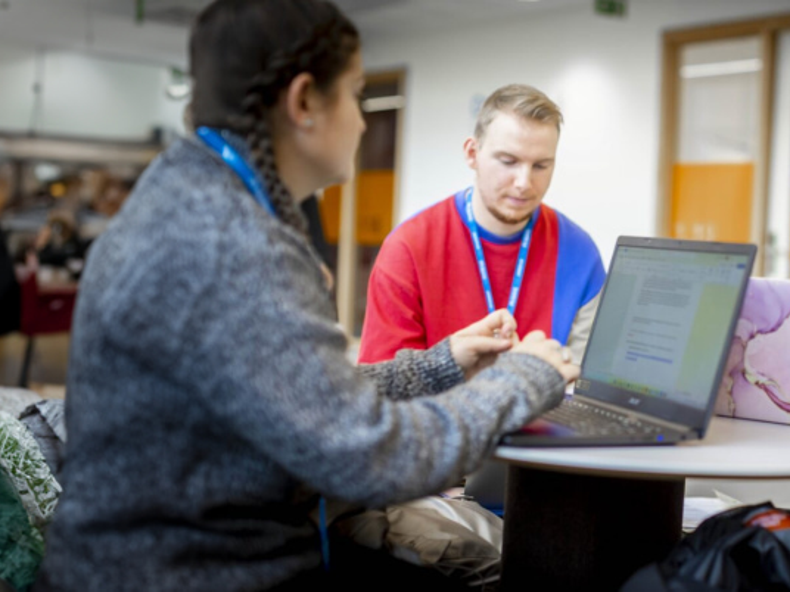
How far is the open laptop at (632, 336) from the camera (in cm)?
159.9
